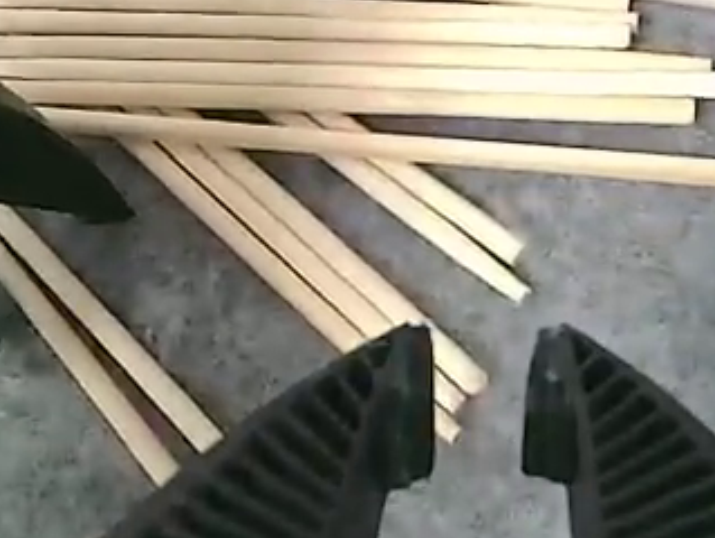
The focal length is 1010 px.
which one closer to camera, the spot at pixel 494,155 or the spot at pixel 274,469?

the spot at pixel 274,469

What's the as-the-crow-flies distance from the spot at pixel 274,469 to the spot at pixel 50,355?

0.15 meters

Is distance camera to the spot at pixel 503,131 smaller than 0.1 meters? Reply YES or NO.

NO

Which one is closer up, the spot at pixel 530,323 or the spot at pixel 50,355?

the spot at pixel 530,323

So how far away from us is the spot at pixel 418,494 in this picture?

0.21 meters

Depth estimate for the spot at pixel 592,292, please.

0.20 meters

